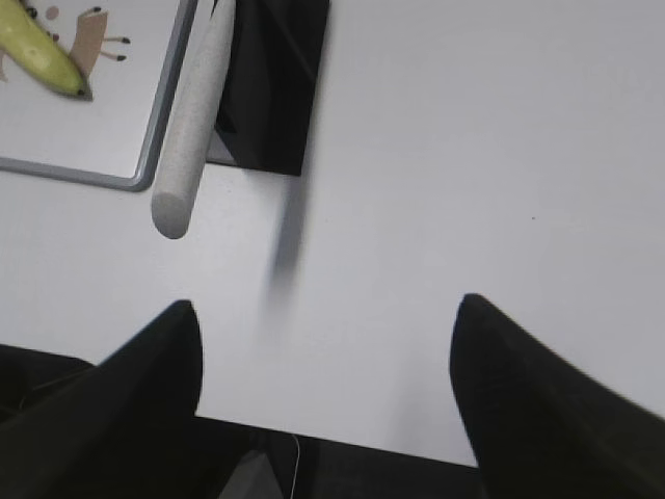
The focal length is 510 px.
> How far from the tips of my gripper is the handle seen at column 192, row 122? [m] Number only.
0.161
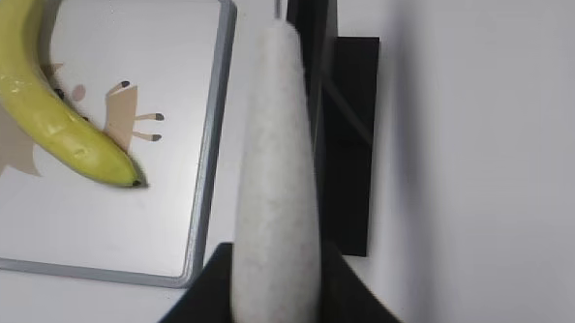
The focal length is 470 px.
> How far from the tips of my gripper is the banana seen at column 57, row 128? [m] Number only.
0.260
